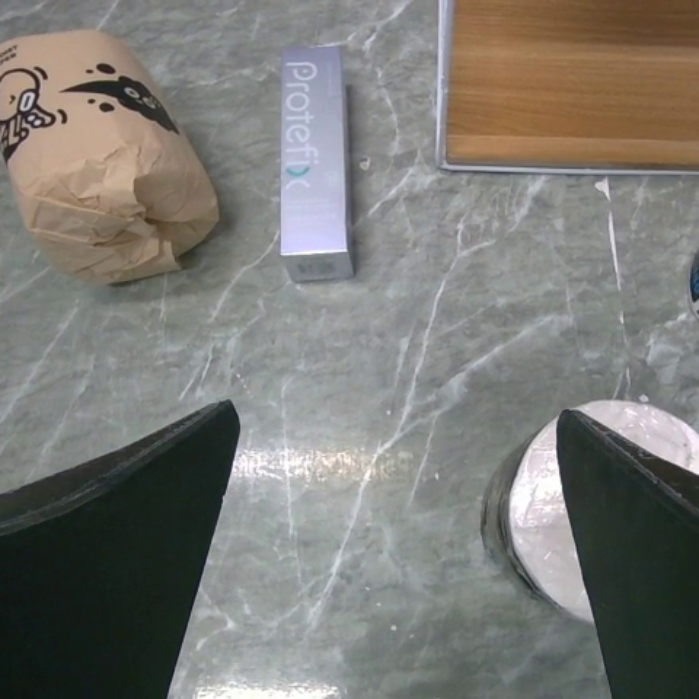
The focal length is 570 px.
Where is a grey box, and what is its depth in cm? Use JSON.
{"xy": [313, 120], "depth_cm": 38.9}
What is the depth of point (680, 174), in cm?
42.1
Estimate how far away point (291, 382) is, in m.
0.370
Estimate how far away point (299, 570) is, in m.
0.334
